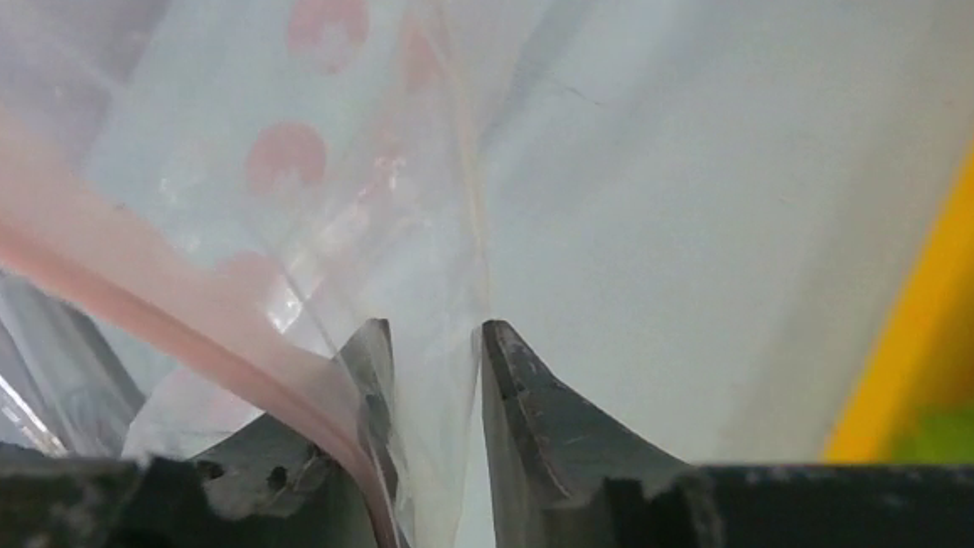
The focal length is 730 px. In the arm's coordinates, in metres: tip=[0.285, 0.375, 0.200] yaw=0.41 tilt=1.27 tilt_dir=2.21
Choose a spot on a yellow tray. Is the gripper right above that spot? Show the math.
Yellow tray: pixel (961, 349)
Spot straight below the gripper: (702, 404)
Error right in the image ≈ 0.089 m
Error up in the image ≈ 0.008 m
Image right, in the arm's axes = (cos(yaw), sin(yaw)) = (cos(0.41), sin(0.41)) = (0.917, 0.399)
Image up, in the arm's axes = (-sin(yaw), cos(yaw)) = (-0.399, 0.917)
Move = error right · image right + error up · image up = 0.089 · (0.917, 0.399) + 0.008 · (-0.399, 0.917) = (0.078, 0.043) m
Goal = tip + move = (0.285, 0.375) + (0.078, 0.043) = (0.363, 0.418) m
Distance to move = √(0.078² + 0.043²) = 0.089 m
Lined up (within 0.02 m)? 0.089 ≥ 0.02, so no
